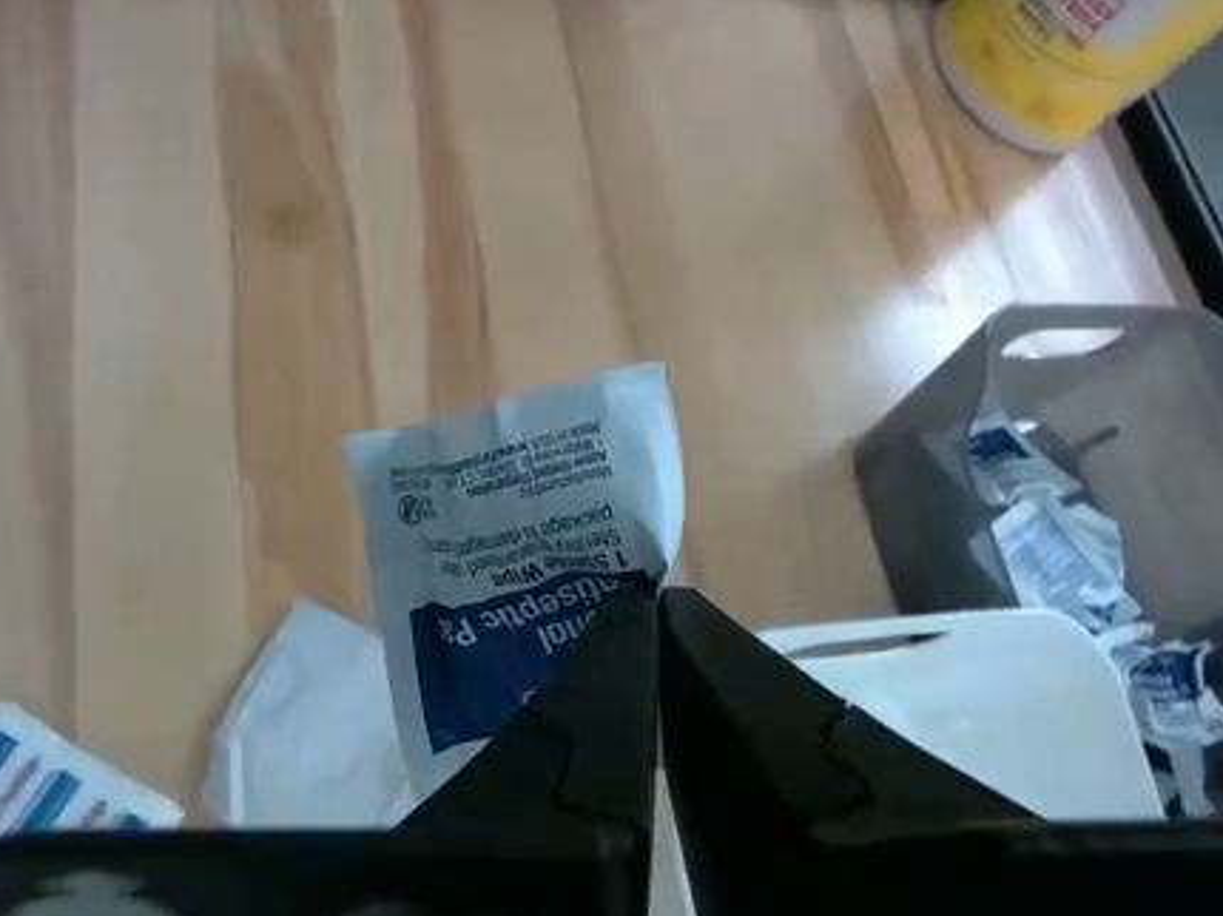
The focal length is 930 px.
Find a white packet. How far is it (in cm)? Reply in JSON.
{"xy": [524, 490], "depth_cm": 11.7}
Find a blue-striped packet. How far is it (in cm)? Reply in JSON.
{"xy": [18, 783], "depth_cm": 22.6}
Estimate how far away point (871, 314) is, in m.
0.404
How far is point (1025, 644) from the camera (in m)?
0.271
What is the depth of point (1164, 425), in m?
0.382
